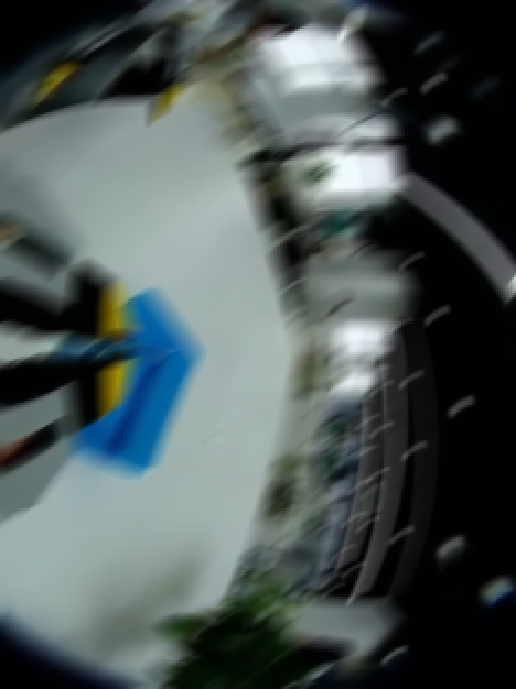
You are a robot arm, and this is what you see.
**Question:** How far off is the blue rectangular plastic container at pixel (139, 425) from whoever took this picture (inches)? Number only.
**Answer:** 9.8

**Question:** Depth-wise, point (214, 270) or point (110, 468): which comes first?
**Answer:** point (110, 468)

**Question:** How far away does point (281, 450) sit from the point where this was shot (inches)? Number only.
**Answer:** 91.6

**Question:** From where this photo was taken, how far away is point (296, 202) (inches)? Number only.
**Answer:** 68.2

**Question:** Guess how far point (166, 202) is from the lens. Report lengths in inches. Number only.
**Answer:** 11.4

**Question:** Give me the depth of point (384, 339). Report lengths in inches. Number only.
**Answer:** 182.7

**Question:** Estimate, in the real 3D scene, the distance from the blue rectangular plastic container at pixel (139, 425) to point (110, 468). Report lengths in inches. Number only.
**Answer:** 2.8

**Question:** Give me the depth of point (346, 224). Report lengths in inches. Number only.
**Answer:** 57.9

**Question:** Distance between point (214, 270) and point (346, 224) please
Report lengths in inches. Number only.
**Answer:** 62.5

